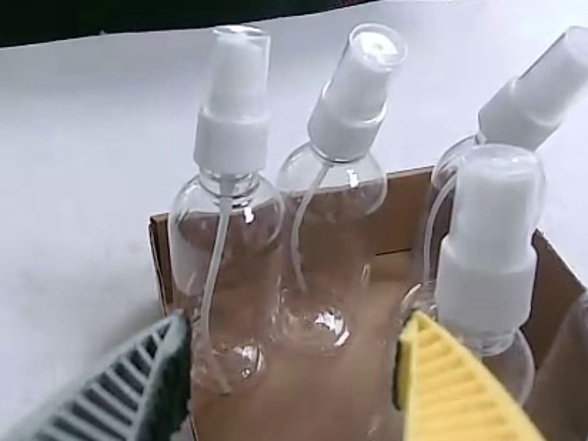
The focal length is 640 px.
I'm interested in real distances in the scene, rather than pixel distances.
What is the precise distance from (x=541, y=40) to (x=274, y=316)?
36.3 cm

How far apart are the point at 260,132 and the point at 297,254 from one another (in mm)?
78

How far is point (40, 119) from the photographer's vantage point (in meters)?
0.414

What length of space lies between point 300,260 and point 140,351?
0.165 metres

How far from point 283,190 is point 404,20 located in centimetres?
34.6

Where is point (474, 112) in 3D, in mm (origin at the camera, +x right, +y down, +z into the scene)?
(122, -74, 448)

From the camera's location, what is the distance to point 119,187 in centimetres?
37.1

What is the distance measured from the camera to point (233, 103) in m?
0.191

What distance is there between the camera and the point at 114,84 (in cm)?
44.7

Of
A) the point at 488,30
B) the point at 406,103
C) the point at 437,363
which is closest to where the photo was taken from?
the point at 437,363

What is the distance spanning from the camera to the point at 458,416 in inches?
4.37

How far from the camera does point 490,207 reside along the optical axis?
150 mm

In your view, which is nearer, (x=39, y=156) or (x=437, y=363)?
(x=437, y=363)

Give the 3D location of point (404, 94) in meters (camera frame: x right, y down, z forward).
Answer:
(0.078, -0.089, 0.459)

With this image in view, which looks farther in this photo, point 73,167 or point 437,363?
point 73,167

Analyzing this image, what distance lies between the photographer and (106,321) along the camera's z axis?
1.001 feet

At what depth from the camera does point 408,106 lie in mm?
448

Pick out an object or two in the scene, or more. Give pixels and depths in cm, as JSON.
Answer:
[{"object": "bottles", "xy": [224, 236], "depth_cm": 21.7}]
